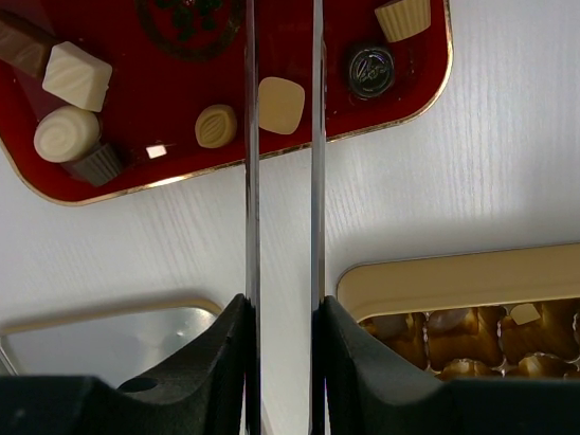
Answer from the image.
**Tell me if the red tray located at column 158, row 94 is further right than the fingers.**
no

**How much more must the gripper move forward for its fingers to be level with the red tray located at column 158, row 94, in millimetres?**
132mm

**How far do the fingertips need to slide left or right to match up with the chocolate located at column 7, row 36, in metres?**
left: 0.136m

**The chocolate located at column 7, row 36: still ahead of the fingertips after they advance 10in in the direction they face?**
no

